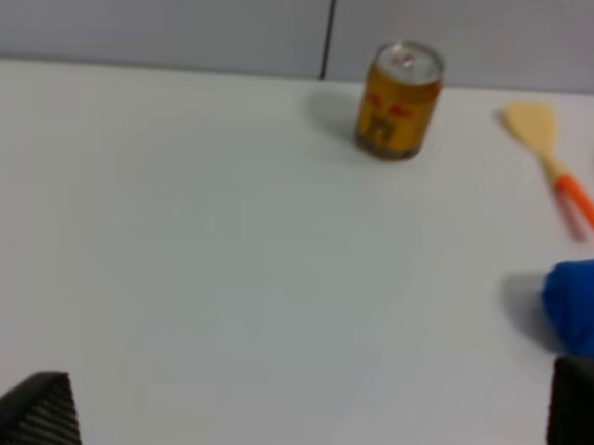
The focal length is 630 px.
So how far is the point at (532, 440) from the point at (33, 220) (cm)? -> around 36.1 centimeters
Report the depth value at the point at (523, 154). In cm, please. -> around 57.8 centimeters
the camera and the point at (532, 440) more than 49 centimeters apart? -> no
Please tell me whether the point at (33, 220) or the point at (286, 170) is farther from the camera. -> the point at (286, 170)
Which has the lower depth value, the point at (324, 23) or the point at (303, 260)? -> the point at (303, 260)
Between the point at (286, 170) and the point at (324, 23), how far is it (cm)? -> around 14.7 centimeters
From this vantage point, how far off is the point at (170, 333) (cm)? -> around 40.2 centimeters
